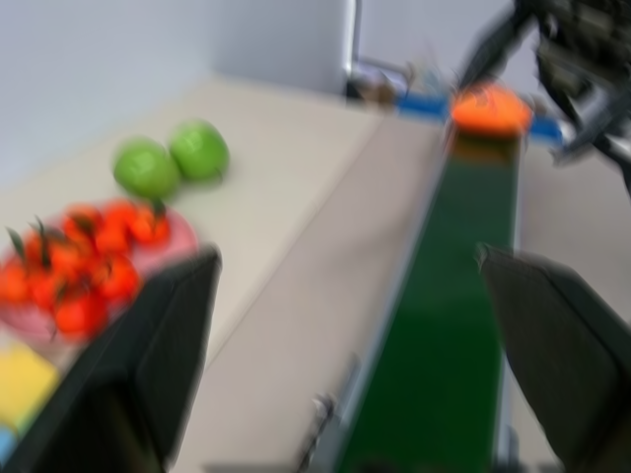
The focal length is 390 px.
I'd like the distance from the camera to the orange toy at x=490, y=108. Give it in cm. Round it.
50
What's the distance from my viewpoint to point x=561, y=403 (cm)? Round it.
7
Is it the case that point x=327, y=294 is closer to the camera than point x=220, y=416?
No.
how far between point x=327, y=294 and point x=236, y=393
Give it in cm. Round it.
13
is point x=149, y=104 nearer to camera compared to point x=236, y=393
No.
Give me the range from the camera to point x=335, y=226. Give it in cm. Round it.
46
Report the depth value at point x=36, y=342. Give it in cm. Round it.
31
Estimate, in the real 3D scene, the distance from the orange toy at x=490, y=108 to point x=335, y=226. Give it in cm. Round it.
26
